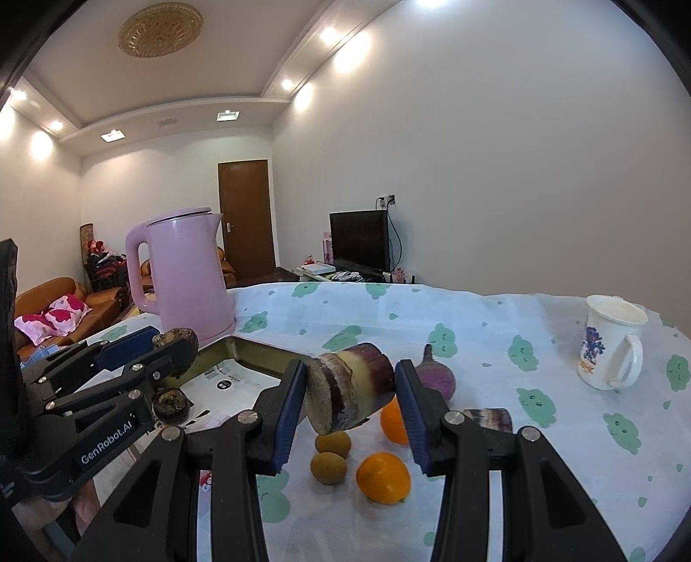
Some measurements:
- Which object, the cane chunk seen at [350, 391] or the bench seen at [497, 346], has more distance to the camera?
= bench
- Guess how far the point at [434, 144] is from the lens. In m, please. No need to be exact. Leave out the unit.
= 1.4
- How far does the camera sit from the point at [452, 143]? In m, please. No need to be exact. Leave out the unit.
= 1.3
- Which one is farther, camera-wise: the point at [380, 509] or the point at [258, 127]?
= point at [258, 127]
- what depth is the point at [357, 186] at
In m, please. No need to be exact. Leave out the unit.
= 2.1
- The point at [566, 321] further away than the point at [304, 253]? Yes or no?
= no
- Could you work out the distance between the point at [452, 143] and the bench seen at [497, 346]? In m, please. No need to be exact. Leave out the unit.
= 1.4
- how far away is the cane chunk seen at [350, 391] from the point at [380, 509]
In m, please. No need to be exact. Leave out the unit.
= 0.1
